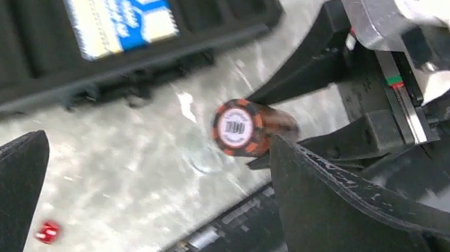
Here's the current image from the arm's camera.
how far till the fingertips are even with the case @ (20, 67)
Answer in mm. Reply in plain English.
The gripper's remaining advance to be level with the case @ (20, 67) is 164mm.
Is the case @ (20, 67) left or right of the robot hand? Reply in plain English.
To grasp the case @ (20, 67), the jaws have to slide left.
